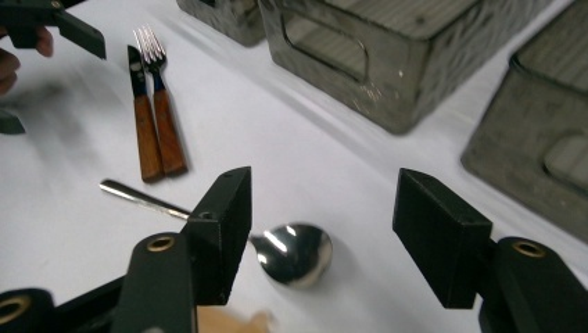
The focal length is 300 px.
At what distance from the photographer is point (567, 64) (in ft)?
0.746

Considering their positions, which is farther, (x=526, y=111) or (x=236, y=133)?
(x=236, y=133)

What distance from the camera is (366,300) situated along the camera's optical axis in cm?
15.7

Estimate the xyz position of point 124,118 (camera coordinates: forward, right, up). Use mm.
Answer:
(271, -153, 43)

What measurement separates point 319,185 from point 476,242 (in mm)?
134

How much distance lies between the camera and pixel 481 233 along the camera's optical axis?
0.068 metres

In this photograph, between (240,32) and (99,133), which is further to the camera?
(240,32)

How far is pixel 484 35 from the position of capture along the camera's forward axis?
0.657 ft

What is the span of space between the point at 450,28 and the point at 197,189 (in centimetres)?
18.3

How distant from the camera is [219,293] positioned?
74 mm

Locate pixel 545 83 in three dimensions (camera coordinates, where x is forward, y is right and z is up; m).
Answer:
(0.124, 0.105, 0.034)

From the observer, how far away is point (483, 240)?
0.069 meters

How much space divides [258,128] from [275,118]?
0.016 metres

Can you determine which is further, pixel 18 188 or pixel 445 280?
pixel 18 188

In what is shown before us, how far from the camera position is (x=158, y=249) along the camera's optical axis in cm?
6.4

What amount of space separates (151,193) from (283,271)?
11.9cm

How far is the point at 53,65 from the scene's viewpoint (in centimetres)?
34.4

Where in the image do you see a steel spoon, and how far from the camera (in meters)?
[294, 253], 0.160 meters
